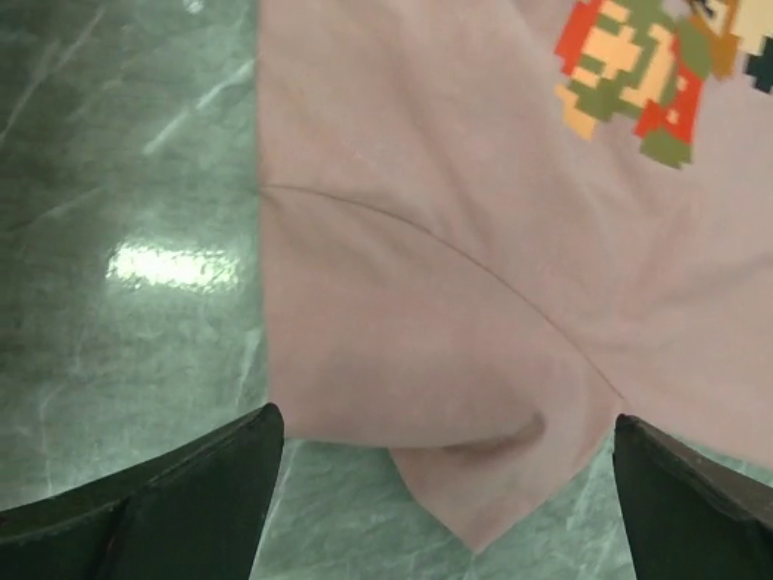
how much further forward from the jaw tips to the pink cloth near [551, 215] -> 17.1 cm
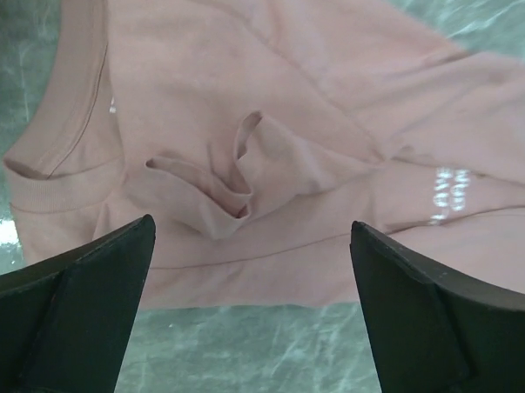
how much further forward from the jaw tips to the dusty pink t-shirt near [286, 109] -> 12.9 cm
